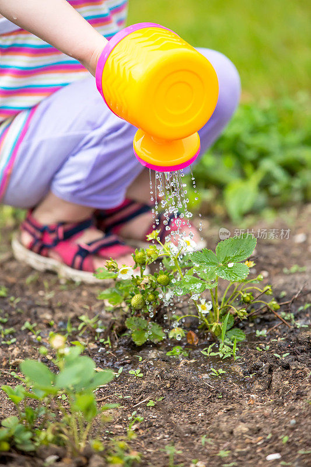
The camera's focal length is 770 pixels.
Can you tell how far the sandal sole at pixel column 51, row 264 is from the camera?
Answer:
988 mm
Check whether the distance from the camera to the yellow watering can exceeds 300 mm. Write 1 for yes and 0 for no.
Answer:
1
How far does the point at column 174, row 87 lie from the point of view of this shot?
Answer:
701 mm
Find the depth of the strawberry plant at pixel column 188, row 284.
Answer:
764 mm
